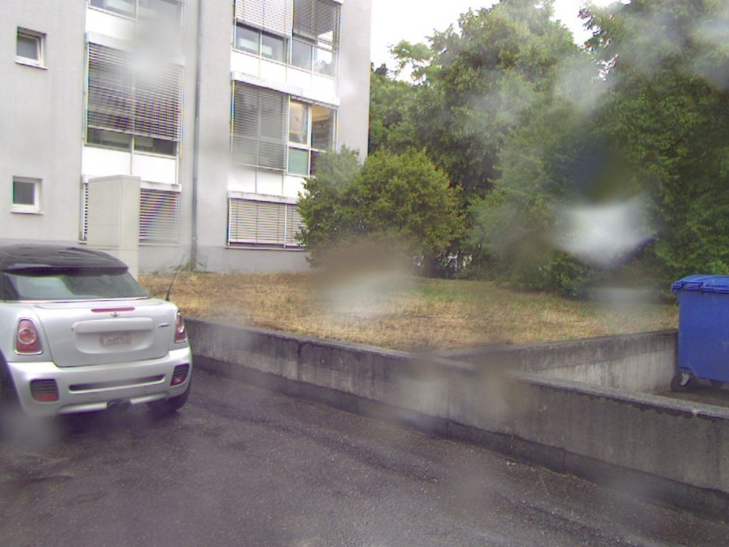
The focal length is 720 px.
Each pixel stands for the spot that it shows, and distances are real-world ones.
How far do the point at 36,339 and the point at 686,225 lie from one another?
34.7 feet

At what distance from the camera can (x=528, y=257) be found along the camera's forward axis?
48.5ft

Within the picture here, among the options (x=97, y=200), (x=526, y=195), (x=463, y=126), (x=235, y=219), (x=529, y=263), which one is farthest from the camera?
(x=463, y=126)

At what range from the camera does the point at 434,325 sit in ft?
25.6

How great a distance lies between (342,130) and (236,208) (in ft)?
17.2

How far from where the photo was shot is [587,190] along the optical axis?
1313cm

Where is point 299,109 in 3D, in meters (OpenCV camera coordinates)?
(-2.01, -4.79, 21.84)

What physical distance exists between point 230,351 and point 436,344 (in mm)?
2118

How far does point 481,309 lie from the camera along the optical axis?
10.2 m

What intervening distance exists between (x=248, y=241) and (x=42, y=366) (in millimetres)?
15110

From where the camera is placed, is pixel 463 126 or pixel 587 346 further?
pixel 463 126

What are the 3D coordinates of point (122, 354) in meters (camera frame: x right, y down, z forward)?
(-1.91, 0.61, 5.54)

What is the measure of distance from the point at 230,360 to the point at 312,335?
1.18 m

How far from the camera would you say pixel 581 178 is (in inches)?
535

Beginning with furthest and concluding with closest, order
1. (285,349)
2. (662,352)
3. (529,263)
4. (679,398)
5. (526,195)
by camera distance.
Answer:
(529,263) → (526,195) → (662,352) → (679,398) → (285,349)

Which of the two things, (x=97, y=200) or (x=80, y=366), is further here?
(x=97, y=200)

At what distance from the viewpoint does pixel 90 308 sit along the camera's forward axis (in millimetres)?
5406

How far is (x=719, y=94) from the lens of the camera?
1460 cm

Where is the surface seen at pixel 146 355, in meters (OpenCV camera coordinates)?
(-1.82, 0.66, 5.90)

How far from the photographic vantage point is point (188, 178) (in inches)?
725

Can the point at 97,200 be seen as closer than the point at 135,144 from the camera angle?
Yes

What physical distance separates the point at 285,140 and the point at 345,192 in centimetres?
507

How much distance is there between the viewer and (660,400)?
312 inches
